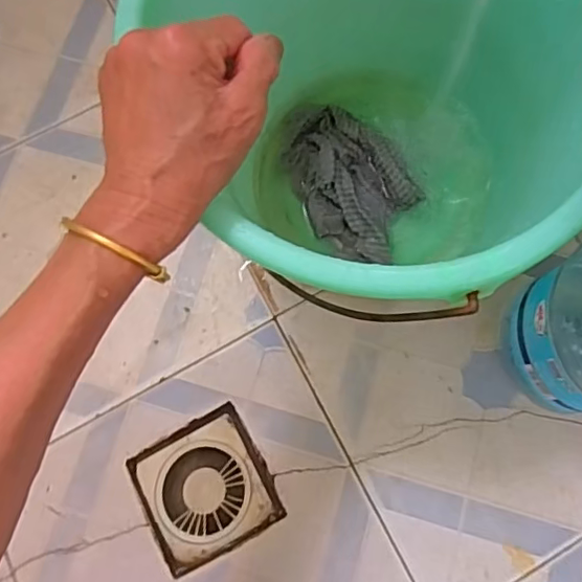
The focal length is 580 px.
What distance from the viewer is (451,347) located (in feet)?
1.792

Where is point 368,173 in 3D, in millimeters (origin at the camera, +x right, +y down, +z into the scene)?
(76, -114, 551)

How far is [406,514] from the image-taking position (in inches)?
20.84

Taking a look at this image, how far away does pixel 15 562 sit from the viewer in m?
0.564

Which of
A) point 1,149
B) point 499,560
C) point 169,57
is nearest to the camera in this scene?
point 169,57

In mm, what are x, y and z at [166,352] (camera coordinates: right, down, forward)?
(-117, 57, 582)

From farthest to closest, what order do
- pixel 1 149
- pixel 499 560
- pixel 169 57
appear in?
pixel 1 149 → pixel 499 560 → pixel 169 57

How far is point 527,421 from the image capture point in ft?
1.736

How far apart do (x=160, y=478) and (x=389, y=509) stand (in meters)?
0.209

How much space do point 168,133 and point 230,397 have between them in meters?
0.350

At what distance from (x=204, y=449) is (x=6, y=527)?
1.025ft

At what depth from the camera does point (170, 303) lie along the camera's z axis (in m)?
0.586

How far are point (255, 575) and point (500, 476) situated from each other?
231mm

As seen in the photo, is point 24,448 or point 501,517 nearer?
point 24,448

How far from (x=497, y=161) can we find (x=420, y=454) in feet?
0.911

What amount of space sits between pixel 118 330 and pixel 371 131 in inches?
12.08

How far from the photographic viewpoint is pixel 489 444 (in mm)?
531

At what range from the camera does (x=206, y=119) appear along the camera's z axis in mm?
262

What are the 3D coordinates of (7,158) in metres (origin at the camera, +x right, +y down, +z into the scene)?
(-0.299, -0.143, 0.638)

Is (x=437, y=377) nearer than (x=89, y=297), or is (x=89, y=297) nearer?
(x=89, y=297)

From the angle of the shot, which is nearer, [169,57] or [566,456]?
[169,57]

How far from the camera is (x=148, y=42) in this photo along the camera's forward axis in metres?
0.257

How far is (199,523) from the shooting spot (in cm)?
55.6
